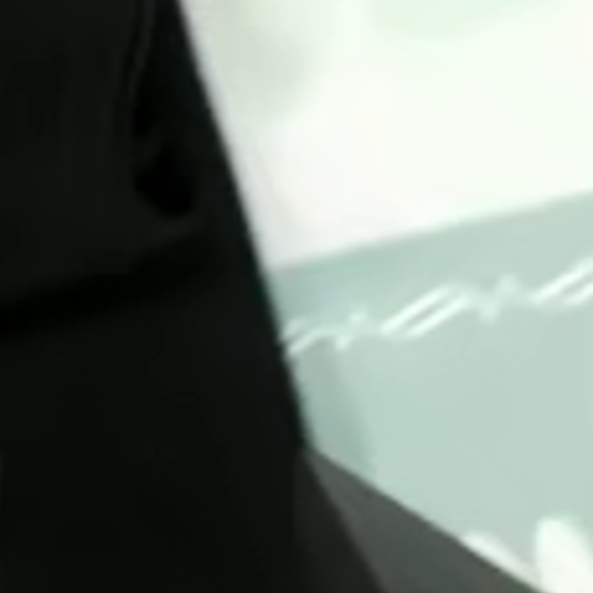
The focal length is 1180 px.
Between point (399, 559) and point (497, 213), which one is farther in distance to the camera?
point (497, 213)

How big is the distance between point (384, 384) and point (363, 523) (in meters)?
0.132

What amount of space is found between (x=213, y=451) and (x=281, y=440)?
17 mm

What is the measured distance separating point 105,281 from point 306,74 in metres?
0.075

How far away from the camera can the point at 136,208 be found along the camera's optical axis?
0.968 ft

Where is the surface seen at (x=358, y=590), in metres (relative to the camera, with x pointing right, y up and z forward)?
(0.008, -0.040, 0.163)

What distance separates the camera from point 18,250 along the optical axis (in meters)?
0.309

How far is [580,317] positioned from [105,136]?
0.393ft

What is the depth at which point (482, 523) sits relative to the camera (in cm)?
30.0

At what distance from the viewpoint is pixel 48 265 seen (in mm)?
307

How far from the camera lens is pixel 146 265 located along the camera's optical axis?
298 millimetres

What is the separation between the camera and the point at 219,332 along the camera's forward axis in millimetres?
298

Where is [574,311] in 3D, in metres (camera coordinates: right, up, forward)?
(0.062, -0.003, 0.276)

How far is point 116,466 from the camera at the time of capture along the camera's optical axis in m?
0.312

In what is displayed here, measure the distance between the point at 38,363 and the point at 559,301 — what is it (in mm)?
134

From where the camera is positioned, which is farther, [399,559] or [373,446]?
[373,446]

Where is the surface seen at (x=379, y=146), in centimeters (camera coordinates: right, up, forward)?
(1.9, 3.5, 27.9)

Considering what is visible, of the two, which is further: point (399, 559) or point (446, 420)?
point (446, 420)

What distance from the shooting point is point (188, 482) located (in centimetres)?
30.8

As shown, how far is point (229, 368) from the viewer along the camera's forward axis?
0.986 ft
